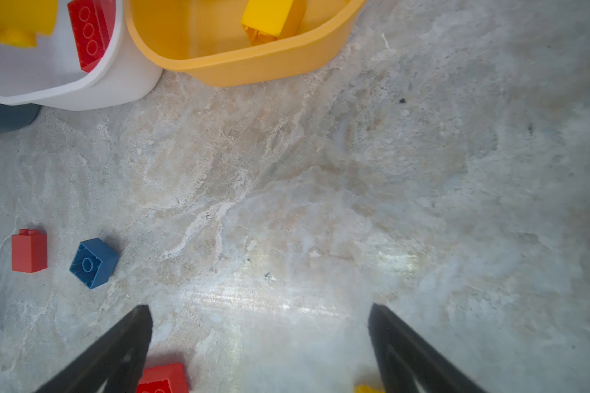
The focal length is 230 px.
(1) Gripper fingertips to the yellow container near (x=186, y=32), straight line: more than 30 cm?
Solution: No.
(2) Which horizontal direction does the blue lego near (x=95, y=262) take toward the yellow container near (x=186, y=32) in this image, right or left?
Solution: right
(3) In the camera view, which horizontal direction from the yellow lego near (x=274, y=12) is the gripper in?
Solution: left
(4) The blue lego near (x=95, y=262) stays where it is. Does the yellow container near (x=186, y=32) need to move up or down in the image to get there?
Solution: down
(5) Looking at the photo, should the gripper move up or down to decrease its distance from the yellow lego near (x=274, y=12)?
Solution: up
